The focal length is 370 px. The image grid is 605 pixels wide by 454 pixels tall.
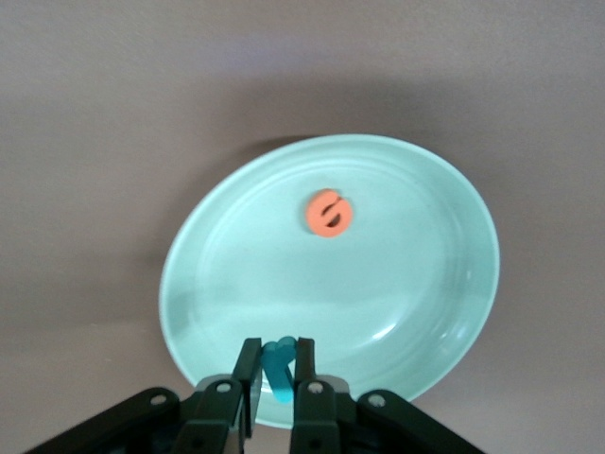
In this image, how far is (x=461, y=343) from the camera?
242mm

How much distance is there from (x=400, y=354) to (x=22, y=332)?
0.789 ft

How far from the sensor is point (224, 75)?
0.589 ft

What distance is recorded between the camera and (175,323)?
0.203 meters

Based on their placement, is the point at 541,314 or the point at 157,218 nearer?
the point at 157,218

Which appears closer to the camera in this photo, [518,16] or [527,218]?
[518,16]

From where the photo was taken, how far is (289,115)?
0.192 m

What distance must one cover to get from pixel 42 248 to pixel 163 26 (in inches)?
5.28

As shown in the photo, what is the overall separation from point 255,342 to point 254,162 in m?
0.080

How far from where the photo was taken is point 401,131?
0.671 ft

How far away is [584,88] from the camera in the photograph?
0.211m

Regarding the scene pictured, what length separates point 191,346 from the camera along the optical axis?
214 mm

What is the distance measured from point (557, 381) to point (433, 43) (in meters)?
0.293

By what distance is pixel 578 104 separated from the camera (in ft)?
0.702

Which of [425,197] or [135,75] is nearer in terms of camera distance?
[135,75]

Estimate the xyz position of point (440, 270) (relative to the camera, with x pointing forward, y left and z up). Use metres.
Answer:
(0.236, -0.088, -0.027)

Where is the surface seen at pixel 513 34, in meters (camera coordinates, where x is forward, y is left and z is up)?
(0.193, -0.112, 0.104)

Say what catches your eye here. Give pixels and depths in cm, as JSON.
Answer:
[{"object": "green plate", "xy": [415, 311], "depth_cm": 24.8}, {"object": "teal letter", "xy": [280, 367], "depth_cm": 14.5}]
